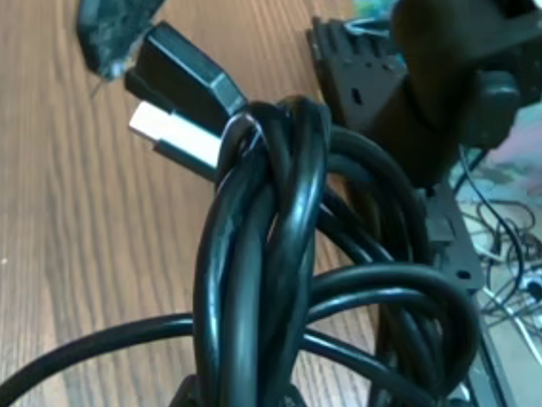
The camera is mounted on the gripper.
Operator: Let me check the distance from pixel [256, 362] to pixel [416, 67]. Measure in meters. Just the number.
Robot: 0.281
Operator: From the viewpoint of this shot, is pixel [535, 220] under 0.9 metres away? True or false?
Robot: False
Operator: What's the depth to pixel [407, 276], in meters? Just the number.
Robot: 0.122
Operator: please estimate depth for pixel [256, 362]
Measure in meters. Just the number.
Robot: 0.083
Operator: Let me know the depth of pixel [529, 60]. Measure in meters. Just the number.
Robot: 0.313
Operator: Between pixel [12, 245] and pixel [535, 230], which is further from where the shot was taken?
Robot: pixel [535, 230]
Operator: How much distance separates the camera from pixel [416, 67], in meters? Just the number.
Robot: 0.335
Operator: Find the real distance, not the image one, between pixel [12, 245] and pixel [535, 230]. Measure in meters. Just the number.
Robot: 1.517
